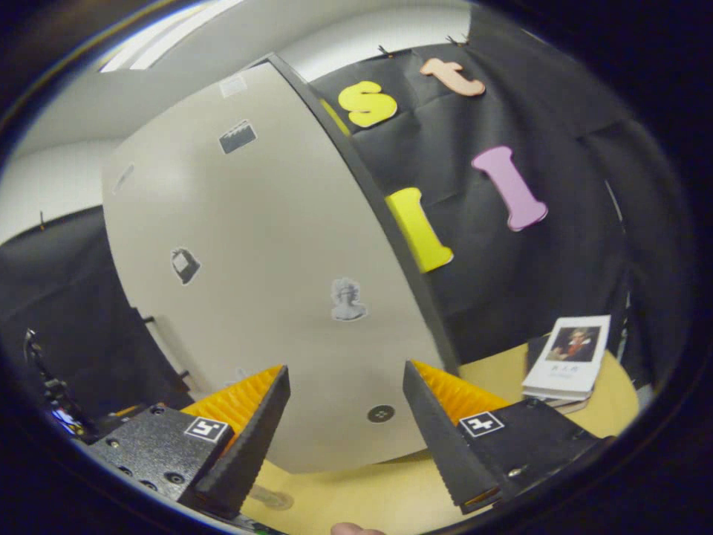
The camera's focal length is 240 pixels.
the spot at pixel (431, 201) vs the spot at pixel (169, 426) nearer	The spot at pixel (169, 426)
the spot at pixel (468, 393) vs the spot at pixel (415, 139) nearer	The spot at pixel (468, 393)
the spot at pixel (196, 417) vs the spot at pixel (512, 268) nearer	The spot at pixel (196, 417)
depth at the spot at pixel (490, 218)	53.1 cm
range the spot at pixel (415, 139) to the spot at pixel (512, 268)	44.3 cm
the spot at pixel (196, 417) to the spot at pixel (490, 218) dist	64.5 cm
